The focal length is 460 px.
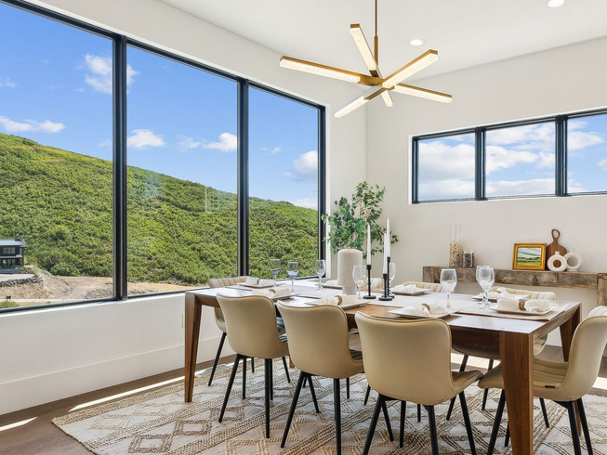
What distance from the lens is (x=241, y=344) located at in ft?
8.93

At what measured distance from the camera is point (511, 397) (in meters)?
1.70

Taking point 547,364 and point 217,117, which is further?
point 217,117

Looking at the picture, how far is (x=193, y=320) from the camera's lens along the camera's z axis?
3192 mm

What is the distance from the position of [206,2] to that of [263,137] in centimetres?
138

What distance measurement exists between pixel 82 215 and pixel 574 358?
3.36m

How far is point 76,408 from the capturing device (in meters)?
3.15

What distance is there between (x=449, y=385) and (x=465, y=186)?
3754 mm

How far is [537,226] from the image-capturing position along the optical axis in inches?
176

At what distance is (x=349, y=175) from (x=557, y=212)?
8.05 ft

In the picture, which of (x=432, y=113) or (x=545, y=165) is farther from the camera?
(x=432, y=113)

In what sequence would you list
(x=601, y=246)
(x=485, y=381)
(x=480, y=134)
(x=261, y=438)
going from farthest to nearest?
1. (x=480, y=134)
2. (x=601, y=246)
3. (x=261, y=438)
4. (x=485, y=381)

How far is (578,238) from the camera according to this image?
4.20m

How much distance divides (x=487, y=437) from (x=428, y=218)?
3238mm

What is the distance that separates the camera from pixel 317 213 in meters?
5.50

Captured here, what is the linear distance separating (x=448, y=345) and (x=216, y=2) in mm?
3438

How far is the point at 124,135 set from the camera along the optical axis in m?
3.86

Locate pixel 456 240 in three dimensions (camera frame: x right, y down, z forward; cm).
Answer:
(173, 14, 502)

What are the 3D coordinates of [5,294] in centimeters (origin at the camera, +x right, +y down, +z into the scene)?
(-191, 45, 328)

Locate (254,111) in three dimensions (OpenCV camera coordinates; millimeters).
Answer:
(-478, -1174, 4864)

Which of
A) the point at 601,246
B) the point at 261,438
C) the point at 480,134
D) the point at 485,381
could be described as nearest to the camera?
the point at 485,381

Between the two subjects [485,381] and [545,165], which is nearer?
[485,381]

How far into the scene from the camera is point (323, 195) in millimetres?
5538
